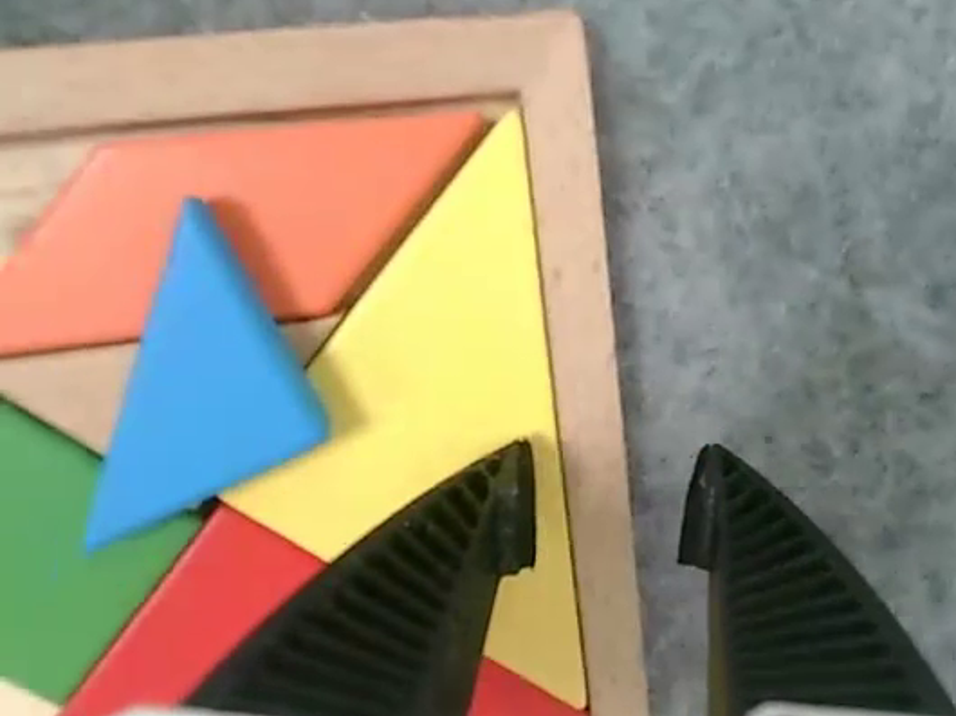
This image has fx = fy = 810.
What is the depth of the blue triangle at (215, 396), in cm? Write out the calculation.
True size ≈ 2.5 cm
Edge pixels: (132, 371), (326, 431)
Apparent size = √((326 - 132)² + (431 - 371)²) = 203 px
Depth = focal length × true size / apparent size = 810 × 2.5 / 203 = 10.0 cm
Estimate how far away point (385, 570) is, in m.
0.097
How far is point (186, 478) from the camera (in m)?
0.108
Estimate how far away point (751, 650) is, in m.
0.088
